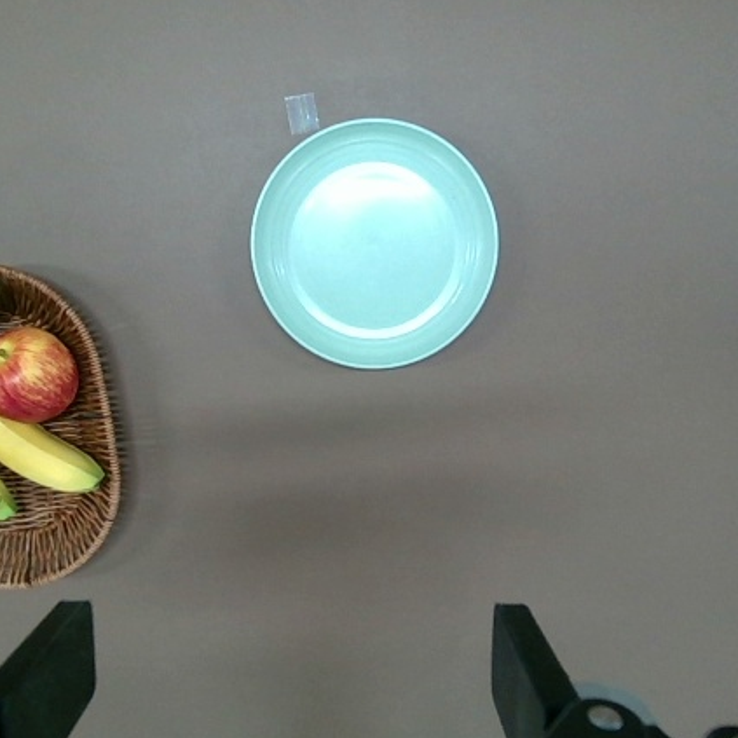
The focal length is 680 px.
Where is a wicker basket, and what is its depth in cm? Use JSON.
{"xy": [60, 529], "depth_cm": 59.7}
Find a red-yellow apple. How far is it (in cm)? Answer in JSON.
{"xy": [25, 379], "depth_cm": 52.3}
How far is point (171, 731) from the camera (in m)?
0.634
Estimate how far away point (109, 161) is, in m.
0.557
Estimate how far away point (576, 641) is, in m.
0.615
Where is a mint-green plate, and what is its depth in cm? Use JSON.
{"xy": [374, 224], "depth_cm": 55.9}
